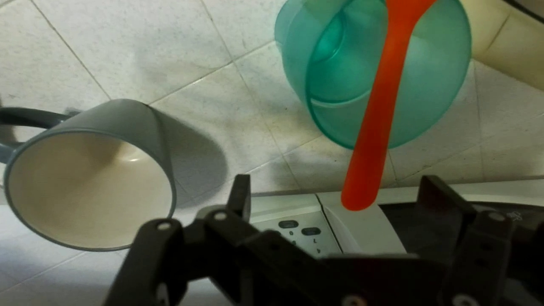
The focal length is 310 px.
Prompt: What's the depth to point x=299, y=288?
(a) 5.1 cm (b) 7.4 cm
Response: b

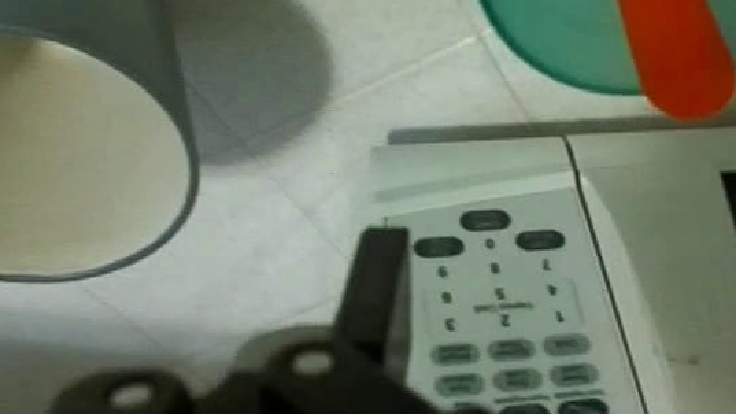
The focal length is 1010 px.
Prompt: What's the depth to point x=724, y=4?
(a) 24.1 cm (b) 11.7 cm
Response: a

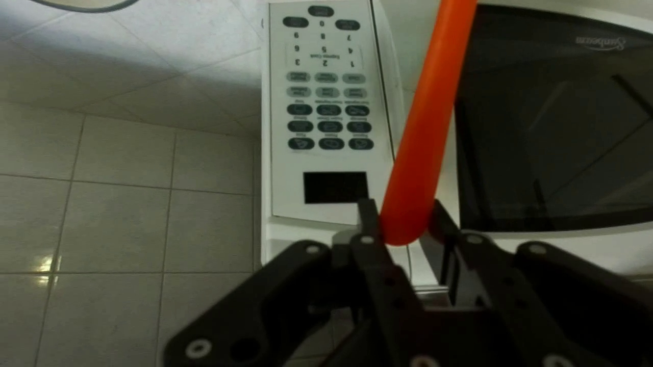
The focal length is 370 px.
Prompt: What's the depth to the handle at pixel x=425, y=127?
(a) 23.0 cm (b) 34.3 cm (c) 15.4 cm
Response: c

